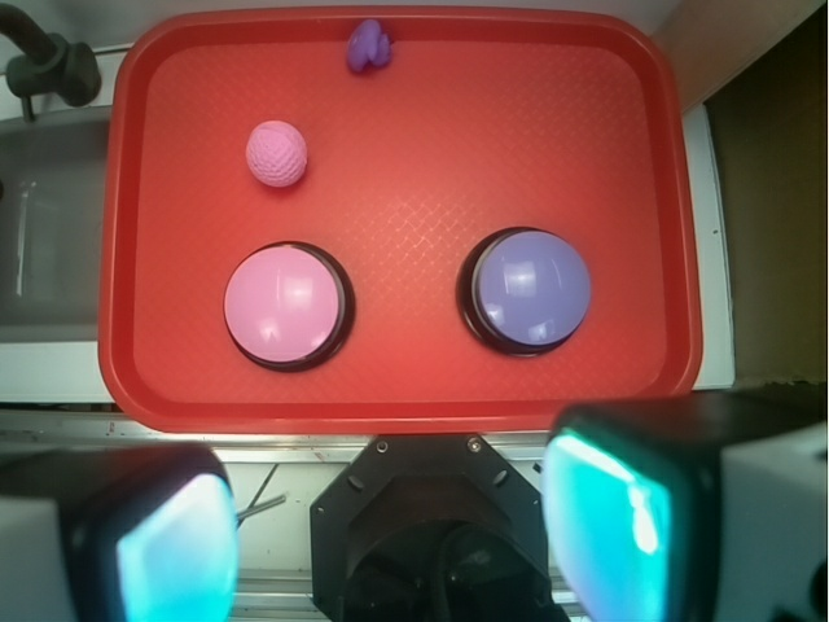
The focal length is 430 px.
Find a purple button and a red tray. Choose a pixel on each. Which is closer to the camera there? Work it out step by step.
Purple button: pixel (530, 287), depth ≈ 27.0 cm
Red tray: pixel (648, 195), depth ≈ 30.7 cm
Compare the depths: 27.0 < 30.7
Answer: purple button
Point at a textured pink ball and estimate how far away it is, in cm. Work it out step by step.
Position in the image: (279, 154)
Edges: (276, 121), (276, 187)
Size in the image = 187 - 121 = 66 px
Actual size ≈ 4.3 cm
Distance = focal length * actual size / size in the image = 430 * 4.3 / 66 = 28.0 cm
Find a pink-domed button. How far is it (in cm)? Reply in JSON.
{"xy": [286, 305], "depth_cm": 26.6}
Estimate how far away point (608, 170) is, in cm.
30.8
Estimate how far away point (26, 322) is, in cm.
29.4
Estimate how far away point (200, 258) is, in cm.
29.7
